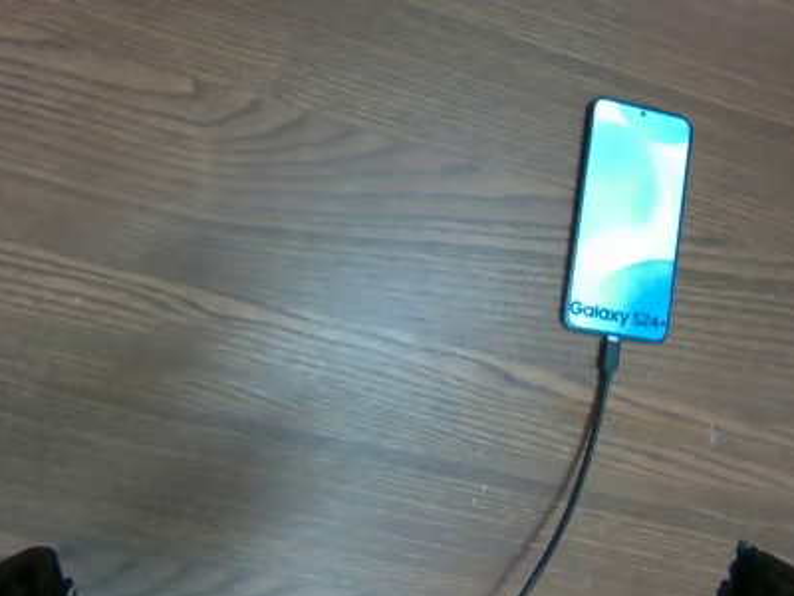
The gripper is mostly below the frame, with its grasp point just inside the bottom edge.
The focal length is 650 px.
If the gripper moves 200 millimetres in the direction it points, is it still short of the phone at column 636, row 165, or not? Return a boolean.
True
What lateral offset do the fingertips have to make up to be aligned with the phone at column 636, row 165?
Roughly 17.3 centimetres right.
